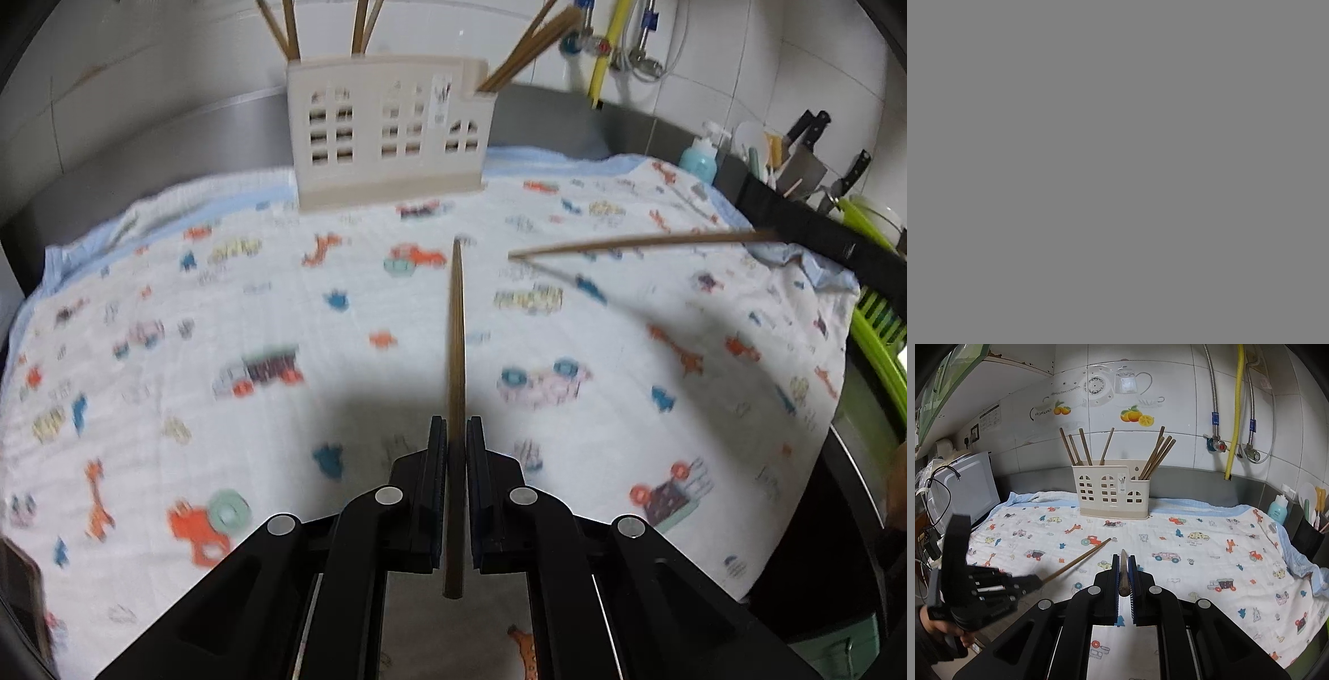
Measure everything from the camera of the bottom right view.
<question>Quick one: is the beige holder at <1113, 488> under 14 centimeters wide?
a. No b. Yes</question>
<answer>a</answer>
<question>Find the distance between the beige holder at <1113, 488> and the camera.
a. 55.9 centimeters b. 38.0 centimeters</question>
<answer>b</answer>
